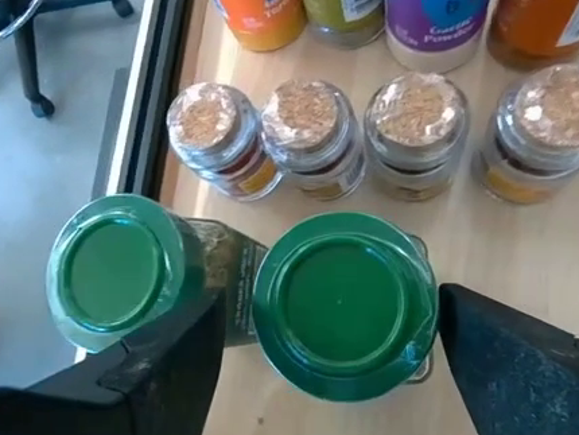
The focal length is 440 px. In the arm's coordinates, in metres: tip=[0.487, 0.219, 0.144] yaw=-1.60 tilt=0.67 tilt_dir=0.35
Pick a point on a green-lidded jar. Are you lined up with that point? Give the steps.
Green-lidded jar: at (341, 305)
Going straight down, the gripper lands at: (335, 303)
Error right in the picture ≈ 0.003 m
Error up in the picture ≈ -0.002 m
Picture right, in the arm's axes = (cos(yaw), sin(yaw)) = (cos(-1.60), sin(-1.60)) = (-0.029, -1.000)
Picture up, in the arm's axes = (-sin(yaw), cos(yaw)) = (1.000, -0.029)
Move = error right × picture right + error up × picture up = 0.003 × (-0.029, -1.000) + (-0.002) × (1.000, -0.029) = (-0.002, -0.003) m
New position = tip + move = (0.487, 0.219) + (-0.002, -0.003) = (0.485, 0.216) m
Distance to move = √((-0.002)² + (-0.003)²) = 0.004 m
Lined up (within 0.02 m)? 0.004 < 0.02, so yes
